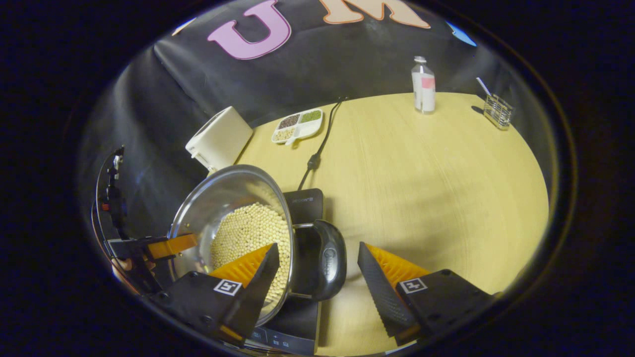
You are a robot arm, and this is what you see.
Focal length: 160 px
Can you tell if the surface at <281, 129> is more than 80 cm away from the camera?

nope

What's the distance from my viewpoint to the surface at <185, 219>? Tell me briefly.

I'd estimate 23.5 cm.

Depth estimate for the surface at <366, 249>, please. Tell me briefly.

Roughly 12.9 cm.

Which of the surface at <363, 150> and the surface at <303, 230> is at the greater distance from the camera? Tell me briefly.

The surface at <363, 150> is the more distant one.

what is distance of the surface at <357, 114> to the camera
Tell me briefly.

Approximately 43.2 cm.

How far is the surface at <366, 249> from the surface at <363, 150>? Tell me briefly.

Close to 26.2 cm.

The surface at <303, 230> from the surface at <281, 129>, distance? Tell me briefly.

About 40.7 cm apart.

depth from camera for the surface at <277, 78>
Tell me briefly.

Its depth is about 44.9 cm.

